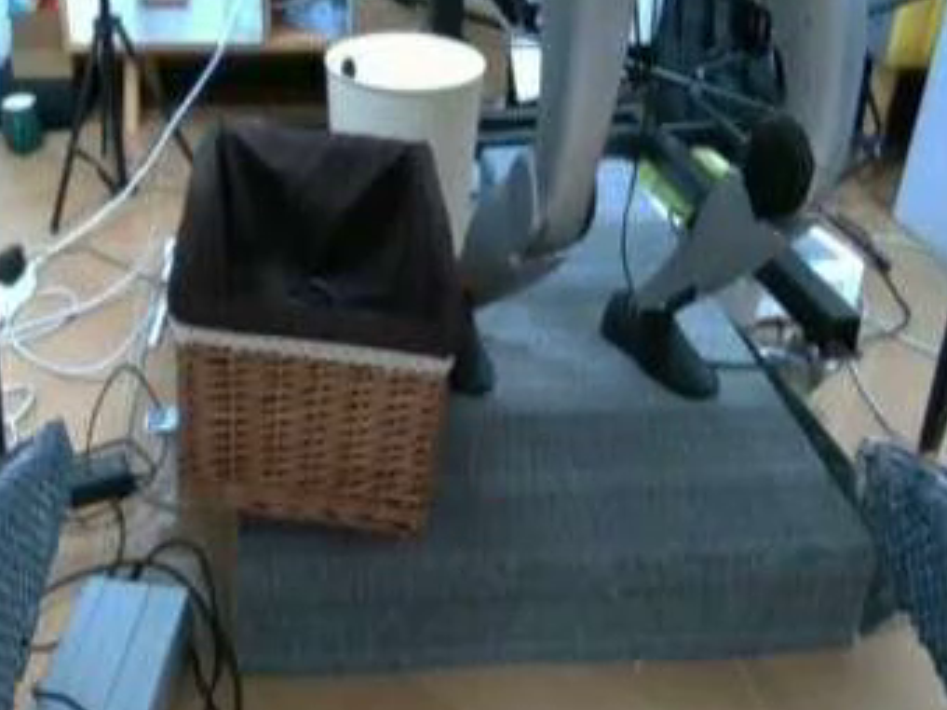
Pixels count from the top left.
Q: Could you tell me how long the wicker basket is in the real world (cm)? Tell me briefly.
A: Around 28.9 cm long.
